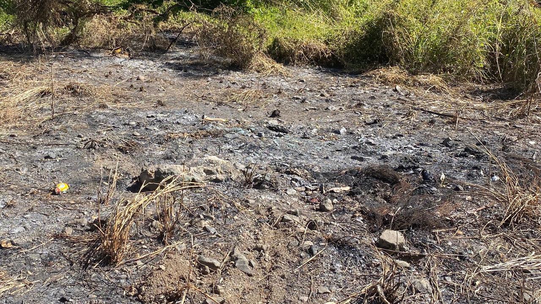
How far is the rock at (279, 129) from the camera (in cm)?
438.3
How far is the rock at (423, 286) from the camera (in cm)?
237.3
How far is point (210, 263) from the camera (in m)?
2.44
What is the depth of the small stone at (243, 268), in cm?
245.5
